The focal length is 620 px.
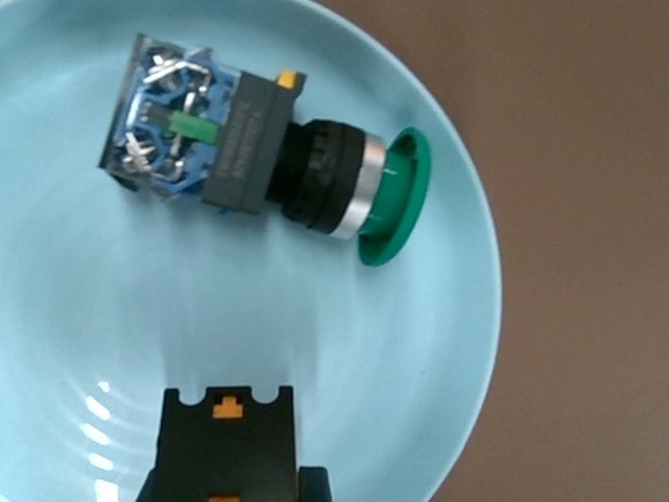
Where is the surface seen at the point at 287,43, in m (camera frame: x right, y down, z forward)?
(-0.013, -0.054, 0.163)

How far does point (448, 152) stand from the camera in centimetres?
17.2

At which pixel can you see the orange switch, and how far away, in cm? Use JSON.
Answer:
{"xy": [225, 474], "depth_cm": 12.1}

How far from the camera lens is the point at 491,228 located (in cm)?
17.8

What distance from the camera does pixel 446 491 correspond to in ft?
0.704

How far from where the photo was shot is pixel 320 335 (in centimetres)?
19.0

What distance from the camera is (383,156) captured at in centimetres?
15.9

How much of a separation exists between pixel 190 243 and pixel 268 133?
0.045 m

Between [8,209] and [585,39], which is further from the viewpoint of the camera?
[585,39]

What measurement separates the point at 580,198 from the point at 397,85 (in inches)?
3.18

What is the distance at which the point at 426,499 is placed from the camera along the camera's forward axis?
0.190 m

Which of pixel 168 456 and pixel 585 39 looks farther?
pixel 585 39

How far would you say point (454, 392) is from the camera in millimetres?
193

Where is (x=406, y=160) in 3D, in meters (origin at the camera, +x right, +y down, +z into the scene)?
(0.018, -0.023, 0.163)

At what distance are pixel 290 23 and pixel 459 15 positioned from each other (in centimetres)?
5.7

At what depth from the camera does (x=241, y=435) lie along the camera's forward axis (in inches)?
5.06

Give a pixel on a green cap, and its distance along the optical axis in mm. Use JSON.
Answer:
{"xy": [399, 200], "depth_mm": 161}

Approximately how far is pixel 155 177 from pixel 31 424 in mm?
86

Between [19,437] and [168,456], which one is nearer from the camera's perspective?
[168,456]
